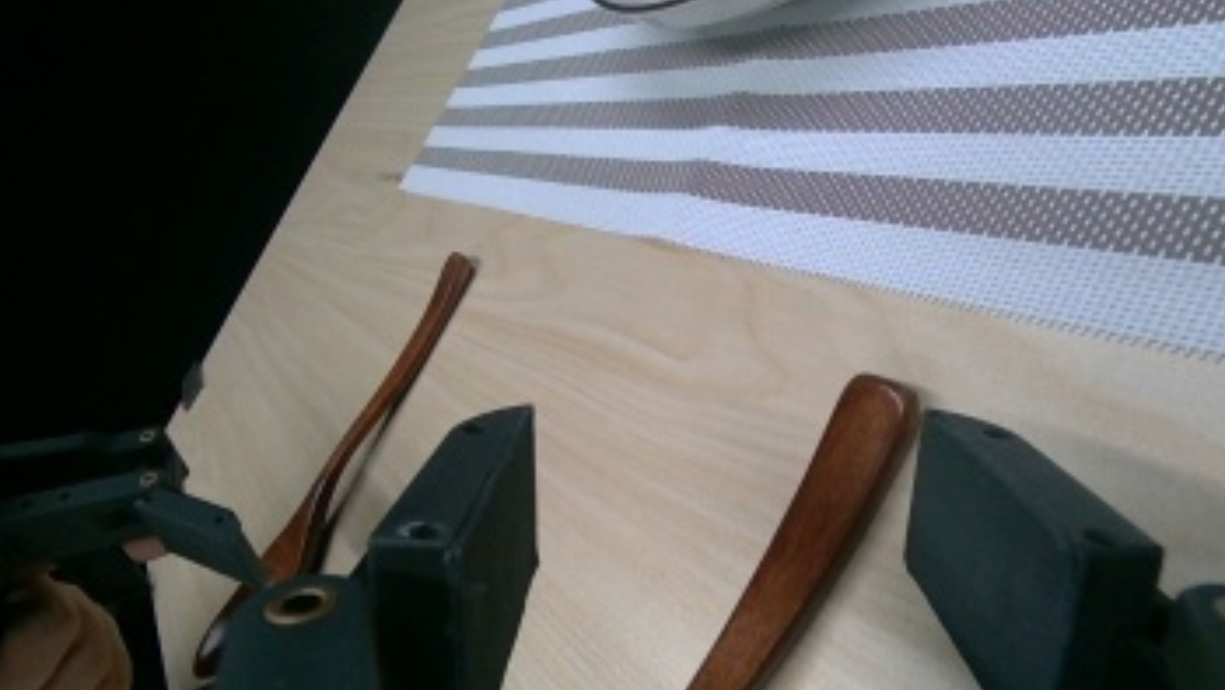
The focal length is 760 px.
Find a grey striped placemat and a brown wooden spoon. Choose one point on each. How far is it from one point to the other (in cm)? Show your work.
Grey striped placemat: pixel (1079, 159), depth ≈ 13.9 cm
Brown wooden spoon: pixel (869, 432), depth ≈ 13.9 cm
Offset across the image ≈ 6.4 cm
Depth offset = 13.9 - 13.9 = 0.0 cm
Straight-line distance = sqrt(offset across the image^2 + depth offset^2) = sqrt(6.4^2 + 0.0^2) = 6.4 cm
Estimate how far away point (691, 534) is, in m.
0.169
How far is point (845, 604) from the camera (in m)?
0.138
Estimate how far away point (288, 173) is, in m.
0.622
